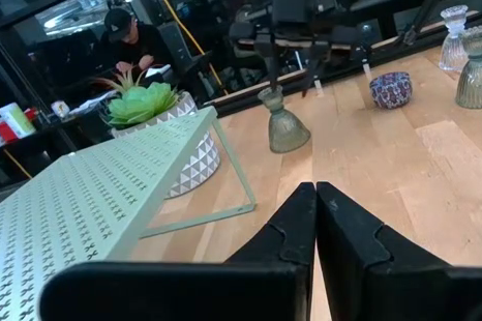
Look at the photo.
**Question:** Image-space vertical direction needed to move the white patterned pot at (203, 164) onto the purple holder at (392, 84): up or down?
**Answer:** Up

**Question:** which direction should the gripper slide sideways so it gets farther from the white patterned pot at (203, 164)?
**Answer:** Right

**Question:** In this photo, with respect to the white patterned pot at (203, 164), does the purple holder at (392, 84) appear left or right?
**Answer:** Right

